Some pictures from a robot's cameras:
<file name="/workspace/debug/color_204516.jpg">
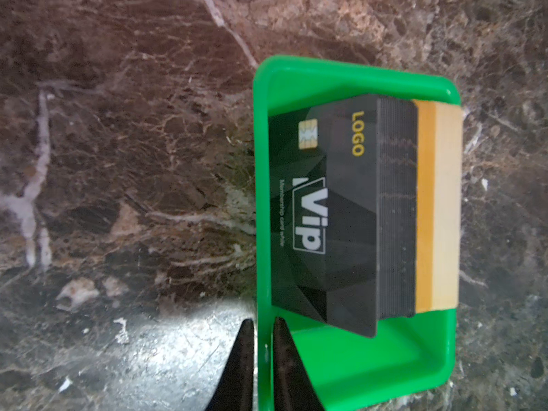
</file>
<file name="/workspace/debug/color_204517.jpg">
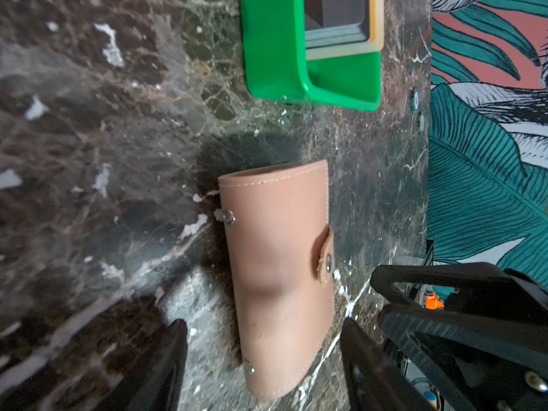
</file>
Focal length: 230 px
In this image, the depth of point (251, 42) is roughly 11.0 cm.
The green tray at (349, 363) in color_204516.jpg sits 11.6 cm from the camera.
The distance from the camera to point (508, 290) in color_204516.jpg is 18.7 cm.
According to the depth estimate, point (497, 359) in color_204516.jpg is 18.9 cm from the camera.
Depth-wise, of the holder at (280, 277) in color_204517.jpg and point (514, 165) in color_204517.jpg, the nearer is the holder at (280, 277) in color_204517.jpg.
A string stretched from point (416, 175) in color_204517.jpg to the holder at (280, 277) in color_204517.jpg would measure 43.5 cm.
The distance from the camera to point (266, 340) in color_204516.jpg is 8.7 cm.
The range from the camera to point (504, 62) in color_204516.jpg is 17.1 cm.
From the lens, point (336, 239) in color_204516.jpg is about 9.6 cm away.
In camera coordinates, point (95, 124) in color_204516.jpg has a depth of 9.9 cm.
